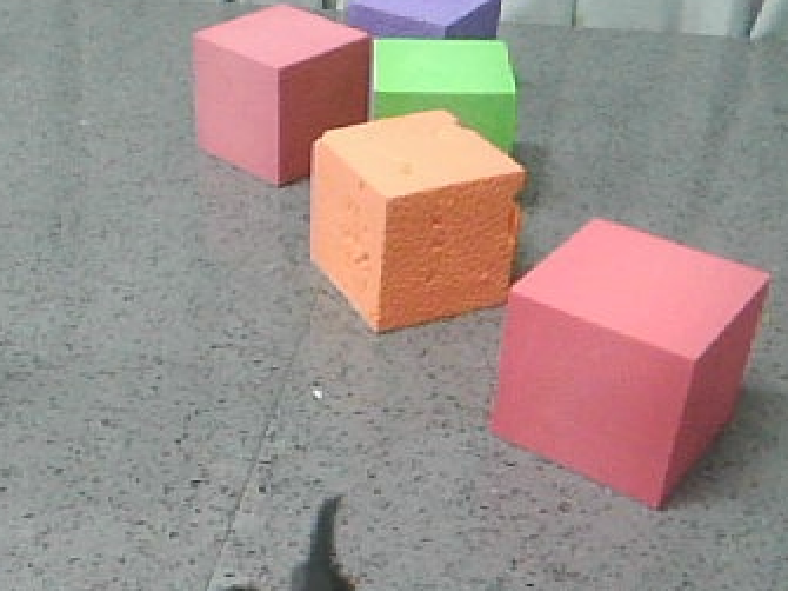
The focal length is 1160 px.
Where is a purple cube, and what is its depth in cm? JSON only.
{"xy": [417, 5], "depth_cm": 58.2}
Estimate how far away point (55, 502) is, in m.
0.38
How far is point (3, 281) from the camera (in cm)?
48.6
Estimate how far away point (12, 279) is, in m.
0.49
